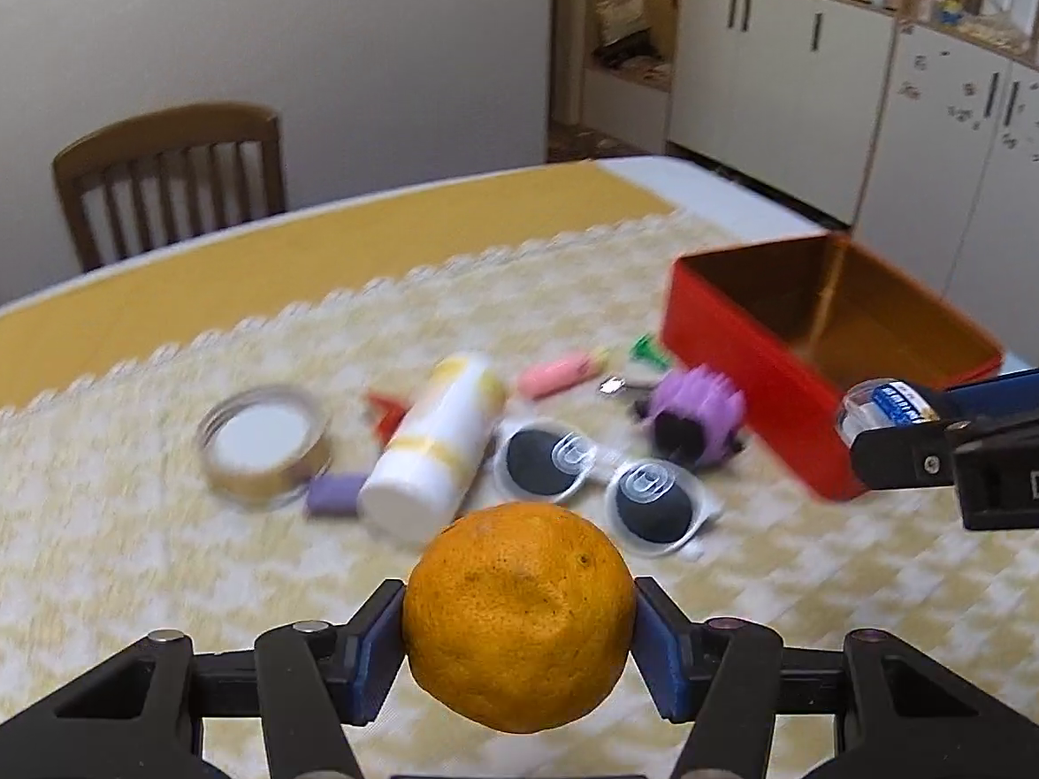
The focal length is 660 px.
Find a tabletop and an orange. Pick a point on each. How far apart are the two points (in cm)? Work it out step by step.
Tabletop: pixel (83, 517), depth ≈ 31.9 cm
Orange: pixel (518, 618), depth ≈ 12.2 cm
Gap across the image ≈ 25.0 cm
Depth gap = 31.9 - 12.2 = 19.7 cm
Total distance = √(gap across the image² + depth gap²) = √(25.0² + 19.7²) = 31.8 cm
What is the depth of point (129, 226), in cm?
106.0
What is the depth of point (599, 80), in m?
2.883
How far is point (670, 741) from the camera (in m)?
0.244
